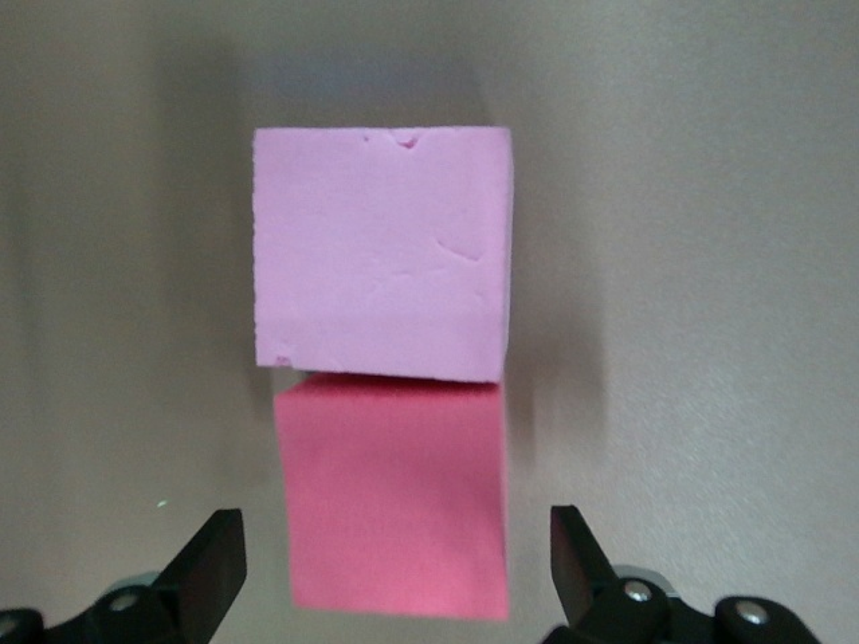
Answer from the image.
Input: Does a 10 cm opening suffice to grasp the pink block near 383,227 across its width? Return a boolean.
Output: True
